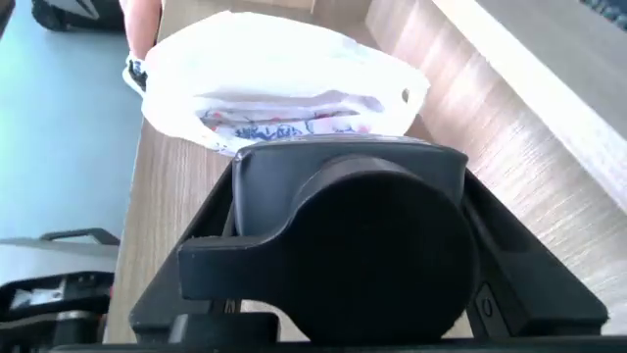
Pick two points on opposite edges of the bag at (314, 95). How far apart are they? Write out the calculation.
Real span ≈ 36.2 cm
Edges: (147, 68), (417, 113)
Apparent span = √((417 - 147)² + (113 - 68)²) = 274 px
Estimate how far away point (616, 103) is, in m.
0.205
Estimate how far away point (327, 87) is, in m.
0.547
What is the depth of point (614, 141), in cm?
18.2
